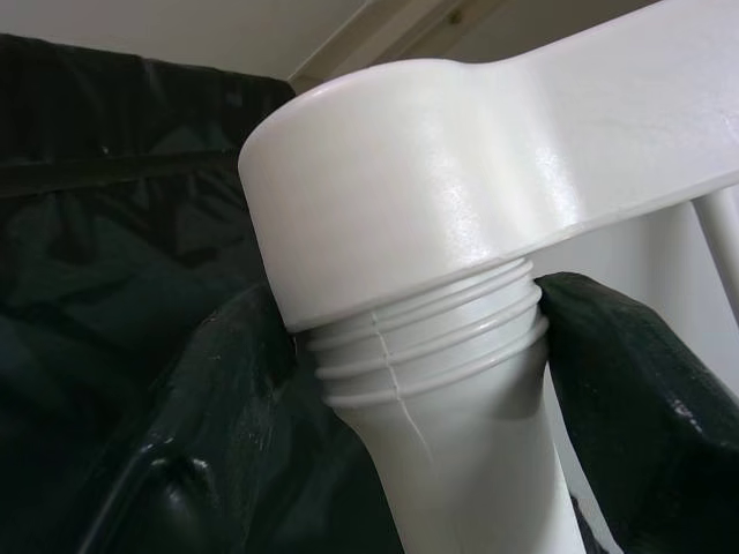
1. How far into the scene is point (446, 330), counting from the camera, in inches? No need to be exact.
Approximately 3 inches.
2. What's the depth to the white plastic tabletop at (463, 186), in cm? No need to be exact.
7 centimeters, roughly.
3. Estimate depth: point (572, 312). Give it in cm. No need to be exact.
8 centimeters, roughly.
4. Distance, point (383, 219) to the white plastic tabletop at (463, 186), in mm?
That's roughly 14 millimeters.
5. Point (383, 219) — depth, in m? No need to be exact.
The depth is 0.07 meters.
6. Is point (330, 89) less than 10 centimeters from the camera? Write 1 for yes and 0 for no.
1
